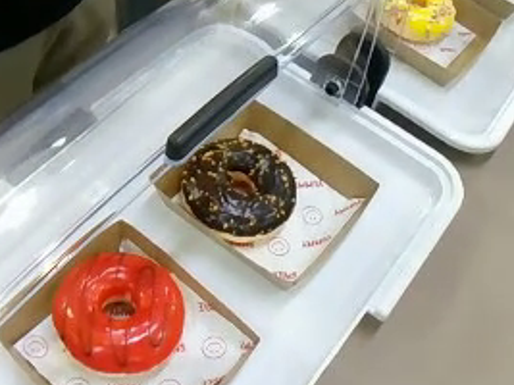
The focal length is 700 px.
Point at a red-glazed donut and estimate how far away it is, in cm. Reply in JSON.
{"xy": [116, 314], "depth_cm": 48.8}
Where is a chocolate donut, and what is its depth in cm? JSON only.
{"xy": [241, 191], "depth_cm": 58.7}
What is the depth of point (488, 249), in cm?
71.1
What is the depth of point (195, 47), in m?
0.70
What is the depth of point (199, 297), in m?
0.53
